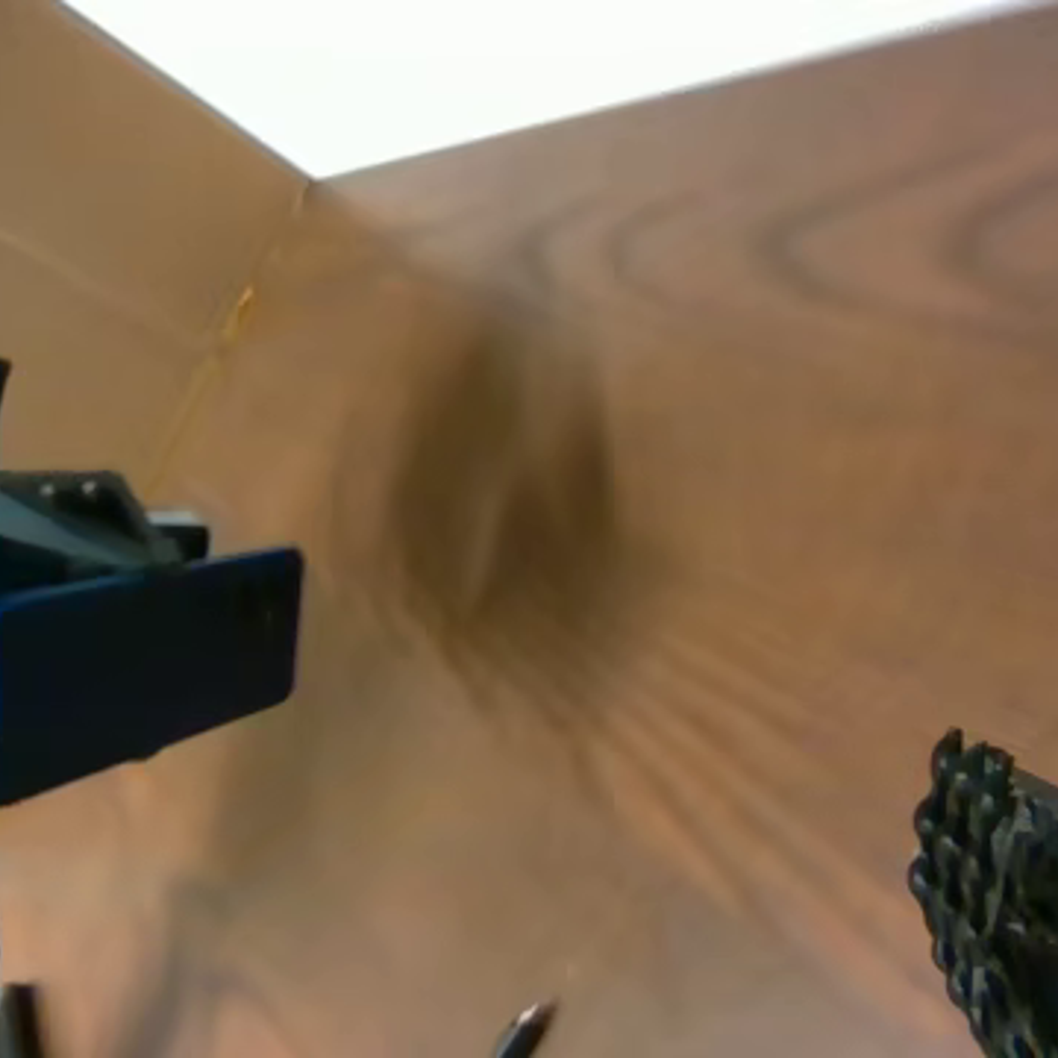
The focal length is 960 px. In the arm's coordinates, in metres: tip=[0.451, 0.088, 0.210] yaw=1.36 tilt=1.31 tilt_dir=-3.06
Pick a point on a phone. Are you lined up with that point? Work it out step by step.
Phone: pixel (127, 659)
Spot straight below the gripper: right of the image
Gap right in the image ≈ -0.219 m
Gap up in the image ≈ 0.166 m
Image right, in the arm's axes = (cos(yaw), sin(yaw)) = (cos(1.36), sin(1.36)) = (0.209, 0.978)
Image up, in the arm's axes = (-sin(yaw), cos(yaw)) = (-0.978, 0.209)
Move = gap right × image right + gap up × image up = -0.219 × (0.209, 0.978) + 0.166 × (-0.978, 0.209) = (-0.208, -0.179) m
Target = tip + move = (0.451, 0.088) + (-0.208, -0.179) = (0.243, -0.091) m
Distance to move = √((-0.208)² + (-0.179)²) = 0.274 m
Lined up (within 0.02 m)? 0.274 ≥ 0.02, so no
